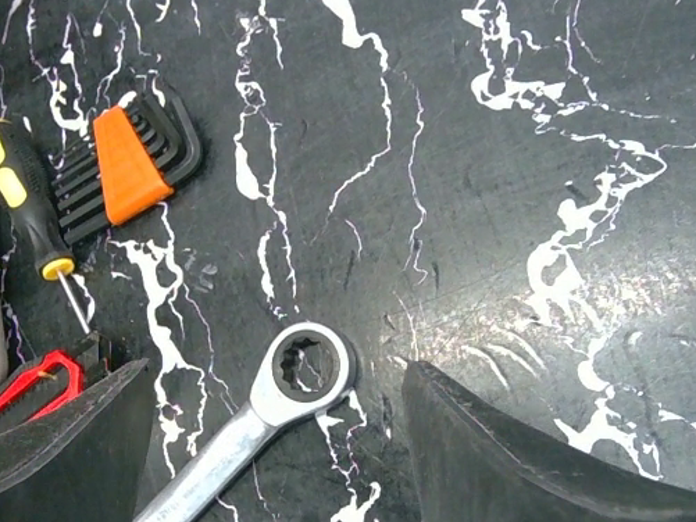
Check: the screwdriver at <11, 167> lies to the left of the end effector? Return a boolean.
true

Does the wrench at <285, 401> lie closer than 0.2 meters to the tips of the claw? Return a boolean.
true

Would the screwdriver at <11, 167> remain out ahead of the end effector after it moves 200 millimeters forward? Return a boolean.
false

